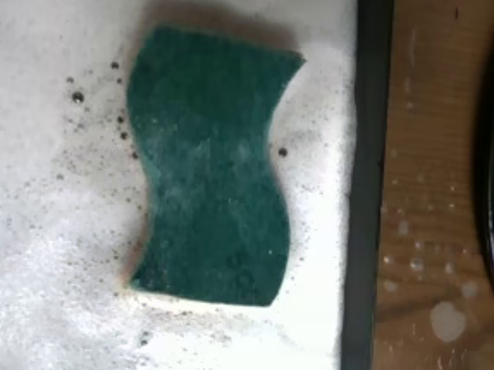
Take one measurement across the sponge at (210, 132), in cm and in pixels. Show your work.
Real span ≈ 11.2 cm
Edges: (198, 300), (218, 35)
Apparent span = √((218 − 198)² + (300 − 35)²) = 266 px
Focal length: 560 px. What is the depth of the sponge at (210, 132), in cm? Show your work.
Distance = focal length × real span ÷ apparent span = 560 × 11.2 ÷ 266 = 23.6 cm
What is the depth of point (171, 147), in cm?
22.7
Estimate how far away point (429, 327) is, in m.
0.306
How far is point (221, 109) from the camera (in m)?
0.231
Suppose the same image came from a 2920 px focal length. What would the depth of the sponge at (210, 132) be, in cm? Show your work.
Distance = focal length × real span ÷ apparent span = 2920 × 11.2 ÷ 266 = 122.9 cm
